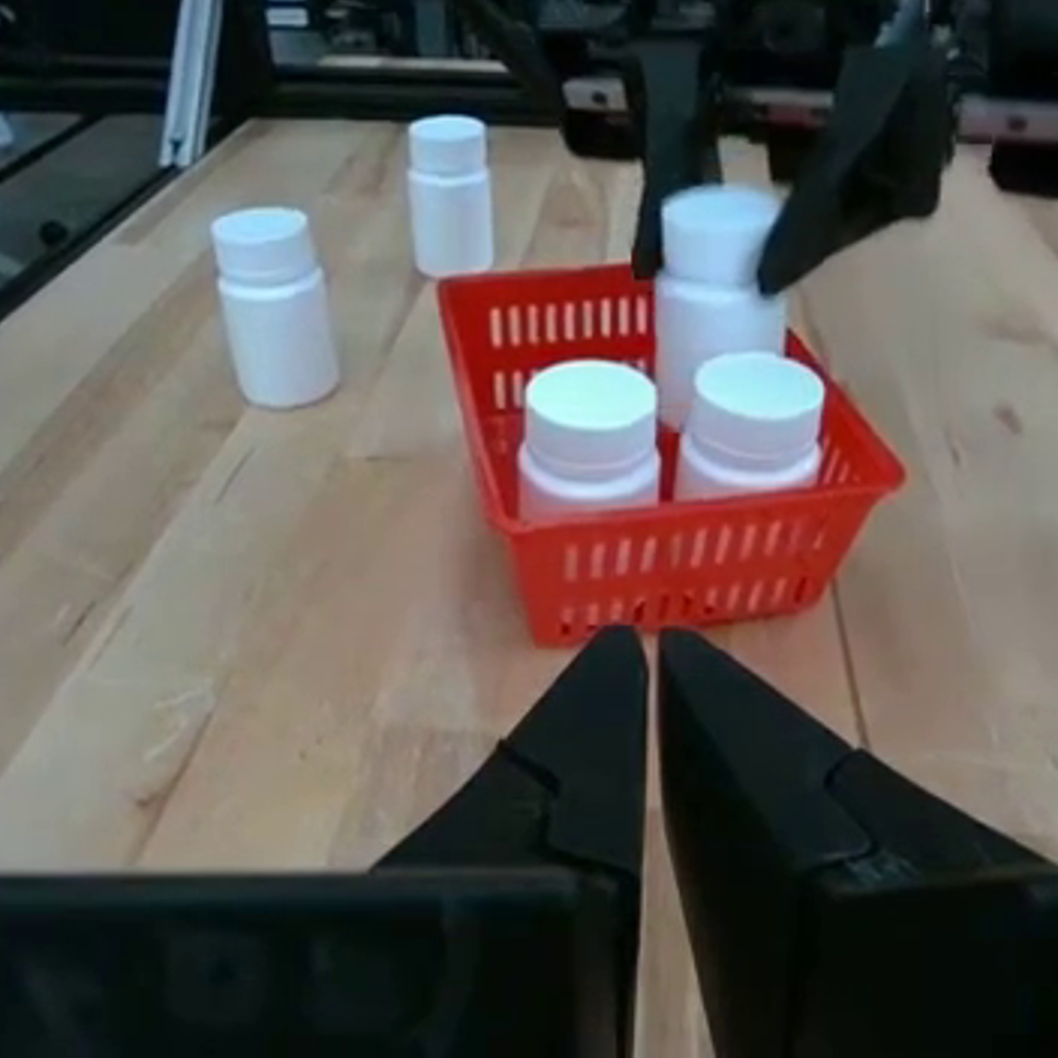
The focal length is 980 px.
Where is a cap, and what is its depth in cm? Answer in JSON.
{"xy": [719, 253], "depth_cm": 28.0}
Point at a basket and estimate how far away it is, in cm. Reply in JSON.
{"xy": [656, 533], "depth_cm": 25.6}
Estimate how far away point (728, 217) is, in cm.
28.1
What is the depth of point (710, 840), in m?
0.082
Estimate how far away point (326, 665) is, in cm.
28.3
